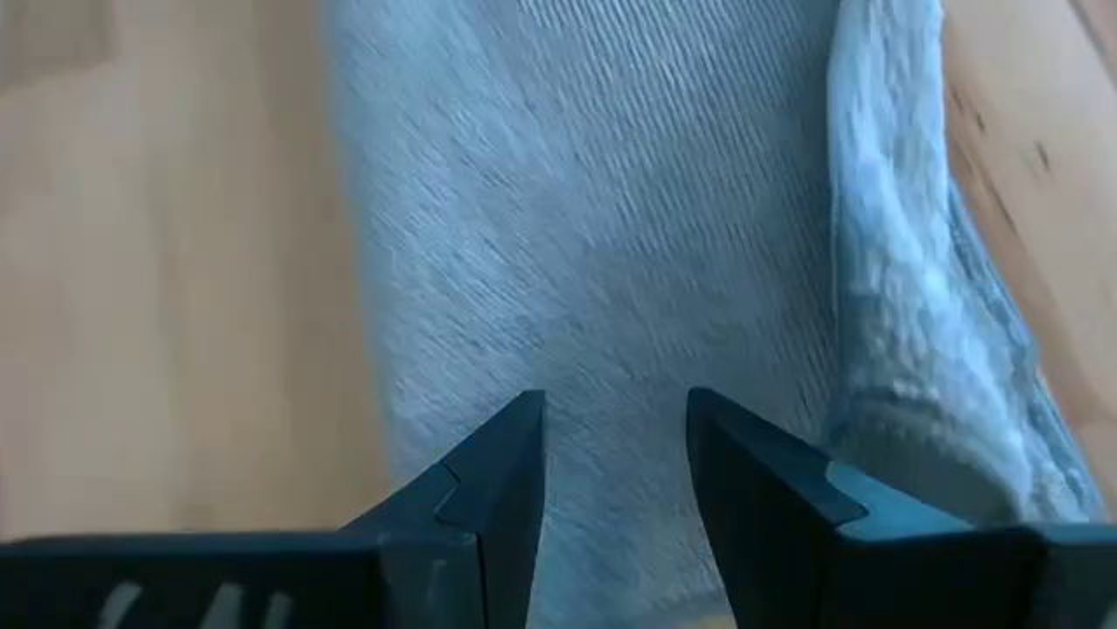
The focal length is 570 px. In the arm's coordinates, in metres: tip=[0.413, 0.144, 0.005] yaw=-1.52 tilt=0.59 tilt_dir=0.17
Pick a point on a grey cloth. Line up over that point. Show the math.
Grey cloth: pixel (583, 137)
Going straight down, the gripper lands at: (618, 416)
Gap right in the picture ≈ -0.007 m
Gap up in the picture ≈ 0.064 m
Picture right, in the arm's axes = (cos(yaw), sin(yaw)) = (cos(-1.52), sin(-1.52)) = (0.051, -0.999)
Picture up, in the arm's axes = (-sin(yaw), cos(yaw)) = (0.999, 0.051)
Move = gap right × picture right + gap up × picture up = -0.007 × (0.051, -0.999) + 0.064 × (0.999, 0.051) = (0.064, 0.010) m
Target = tip + move = (0.413, 0.144) + (0.064, 0.010) = (0.477, 0.154) m
Distance to move = √(0.064² + 0.010²) = 0.065 m
Lined up before the move (within 0.02 m)? 0.065 ≥ 0.02, so no
